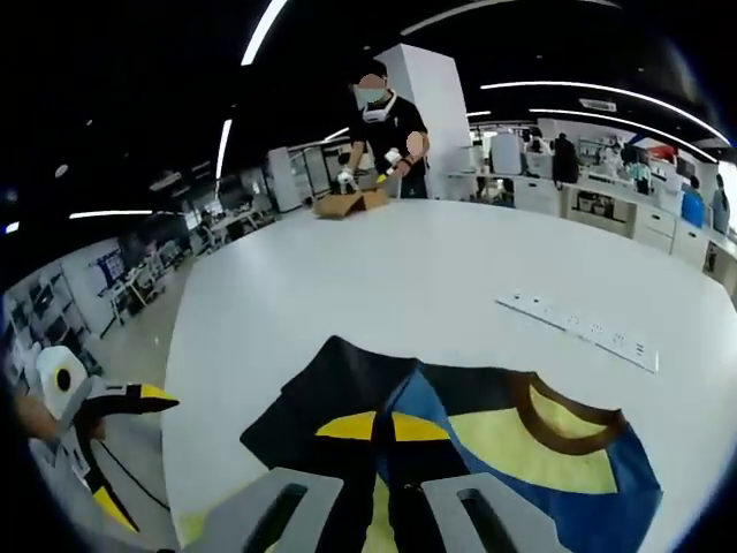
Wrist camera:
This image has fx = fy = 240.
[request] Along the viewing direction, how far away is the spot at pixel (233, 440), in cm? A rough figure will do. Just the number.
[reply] 22
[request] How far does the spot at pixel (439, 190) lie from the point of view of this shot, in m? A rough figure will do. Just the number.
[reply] 2.49
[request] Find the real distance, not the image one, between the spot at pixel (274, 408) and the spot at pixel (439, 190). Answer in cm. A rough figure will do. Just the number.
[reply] 272
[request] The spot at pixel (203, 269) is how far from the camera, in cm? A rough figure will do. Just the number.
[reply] 100
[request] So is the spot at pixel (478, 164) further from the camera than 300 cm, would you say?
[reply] no
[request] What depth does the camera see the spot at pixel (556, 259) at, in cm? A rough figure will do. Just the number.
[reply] 42
